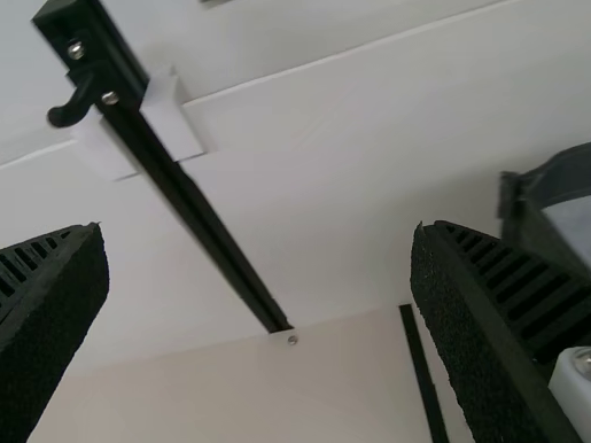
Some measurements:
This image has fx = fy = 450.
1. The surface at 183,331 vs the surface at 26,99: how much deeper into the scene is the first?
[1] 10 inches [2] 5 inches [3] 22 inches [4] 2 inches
2
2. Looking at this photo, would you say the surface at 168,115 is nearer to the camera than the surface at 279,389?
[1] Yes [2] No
1
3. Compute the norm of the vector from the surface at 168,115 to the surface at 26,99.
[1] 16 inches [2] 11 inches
2
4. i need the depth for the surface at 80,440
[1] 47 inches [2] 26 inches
2
